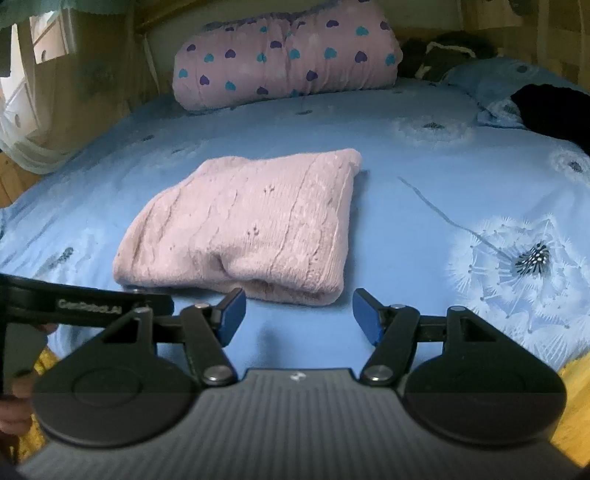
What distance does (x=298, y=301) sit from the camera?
0.191 m

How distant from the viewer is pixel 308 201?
0.206m

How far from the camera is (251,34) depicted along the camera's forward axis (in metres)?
0.813

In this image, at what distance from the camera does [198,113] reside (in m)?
1.011

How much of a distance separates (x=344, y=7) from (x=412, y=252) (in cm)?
95.8

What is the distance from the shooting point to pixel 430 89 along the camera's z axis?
2.605 ft

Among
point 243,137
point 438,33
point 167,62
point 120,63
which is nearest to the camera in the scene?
point 243,137

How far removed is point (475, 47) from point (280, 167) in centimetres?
126.8

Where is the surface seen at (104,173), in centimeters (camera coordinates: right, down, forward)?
(-57.7, -16.5, 65.2)

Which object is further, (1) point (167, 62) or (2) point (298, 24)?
(1) point (167, 62)

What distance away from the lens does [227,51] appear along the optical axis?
82.2 cm

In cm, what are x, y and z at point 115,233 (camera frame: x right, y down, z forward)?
(-28.2, 0.6, 35.1)

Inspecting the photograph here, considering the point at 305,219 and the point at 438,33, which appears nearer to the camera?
the point at 305,219

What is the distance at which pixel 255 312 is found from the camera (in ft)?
0.650

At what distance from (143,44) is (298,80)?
1.266m

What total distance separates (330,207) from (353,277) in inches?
2.29

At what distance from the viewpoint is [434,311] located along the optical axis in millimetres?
170
